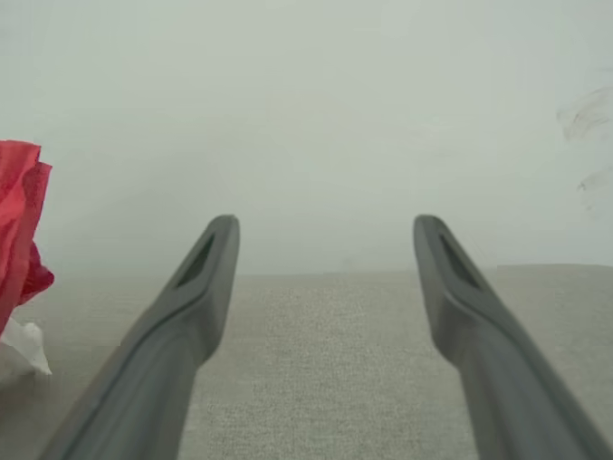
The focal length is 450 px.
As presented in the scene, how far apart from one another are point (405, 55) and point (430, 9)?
0.192 ft

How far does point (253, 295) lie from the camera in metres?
0.42

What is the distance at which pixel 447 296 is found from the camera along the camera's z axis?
8.3cm

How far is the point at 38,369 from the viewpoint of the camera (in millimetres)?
331

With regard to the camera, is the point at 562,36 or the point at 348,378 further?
the point at 562,36

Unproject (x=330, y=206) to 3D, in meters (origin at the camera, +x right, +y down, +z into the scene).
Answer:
(0.034, -0.034, 0.611)

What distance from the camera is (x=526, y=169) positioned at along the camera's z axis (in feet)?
1.87

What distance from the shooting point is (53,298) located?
0.43 m

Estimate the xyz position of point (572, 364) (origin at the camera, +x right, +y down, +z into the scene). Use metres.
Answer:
(0.187, 0.095, 0.307)

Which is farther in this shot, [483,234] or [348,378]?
[483,234]

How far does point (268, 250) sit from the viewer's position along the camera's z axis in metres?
0.65

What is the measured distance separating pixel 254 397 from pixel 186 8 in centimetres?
44.9

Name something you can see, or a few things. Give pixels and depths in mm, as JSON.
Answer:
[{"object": "pale wall", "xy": [378, 62], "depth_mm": 528}]

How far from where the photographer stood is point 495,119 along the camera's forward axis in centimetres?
54.7

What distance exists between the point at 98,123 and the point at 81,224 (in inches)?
6.06

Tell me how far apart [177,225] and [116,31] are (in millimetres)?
263

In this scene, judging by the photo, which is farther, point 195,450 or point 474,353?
point 195,450

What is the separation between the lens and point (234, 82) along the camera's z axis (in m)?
0.55
